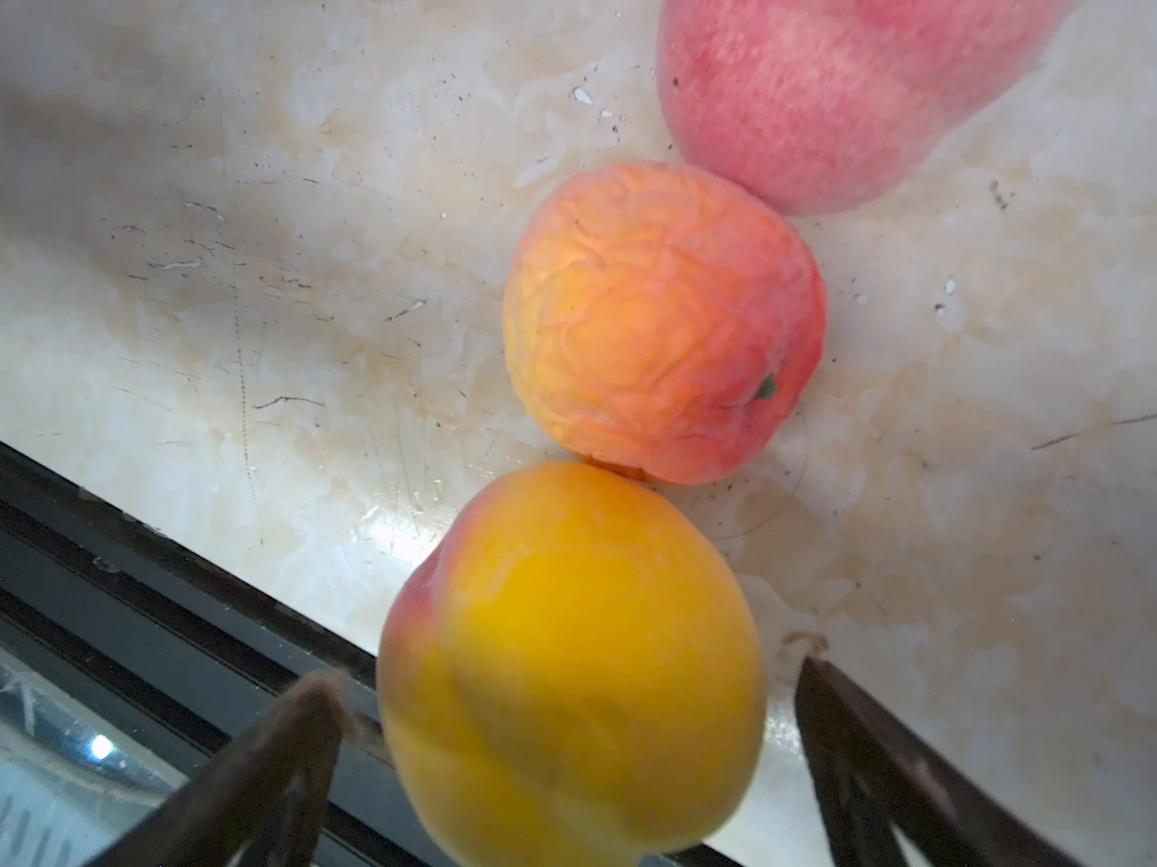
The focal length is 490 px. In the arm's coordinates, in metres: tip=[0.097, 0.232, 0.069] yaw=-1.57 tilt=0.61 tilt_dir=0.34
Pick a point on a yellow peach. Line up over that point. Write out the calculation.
Yellow peach: pixel (566, 601)
Going straight down, the gripper lands at: (571, 697)
Offset right in the image ≈ 0.002 m
Offset up in the image ≈ 0.020 m
Image right, in the arm's axes = (cos(yaw), sin(yaw)) = (cos(-1.57), sin(-1.57)) = (0.001, -1.000)
Image up, in the arm's axes = (-sin(yaw), cos(yaw)) = (1.000, 0.001)
Move = offset right × image right + offset up × image up = 0.002 × (0.001, -1.000) + 0.020 × (1.000, 0.001) = (0.020, -0.002) m
New position = tip + move = (0.097, 0.232) + (0.020, -0.002) = (0.117, 0.230) m
Length of the move = √(0.020² + (-0.002)²) = 0.02010 m
Lined up before moving (within 0.02 m)? 0.02010 ≥ 0.02, so no
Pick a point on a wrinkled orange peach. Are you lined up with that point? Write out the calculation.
Wrinkled orange peach: pixel (663, 322)
Going straight down, the gripper lands at: (571, 697)
Offset right in the image ≈ 0.019 m
Offset up in the image ≈ 0.067 m
Image right, in the arm's axes = (cos(yaw), sin(yaw)) = (cos(-1.57), sin(-1.57)) = (0.001, -1.000)
Image up, in the arm's axes = (-sin(yaw), cos(yaw)) = (1.000, 0.001)
Move = offset right × image right + offset up × image up = 0.019 × (0.001, -1.000) + 0.067 × (1.000, 0.001) = (0.067, -0.019) m
New position = tip + move = (0.097, 0.232) + (0.067, -0.019) = (0.164, 0.213) m
Length of the move = √(0.067² + (-0.019)²) = 0.070 m
Lined up (within 0.02 m)? 0.070 ≥ 0.02, so no
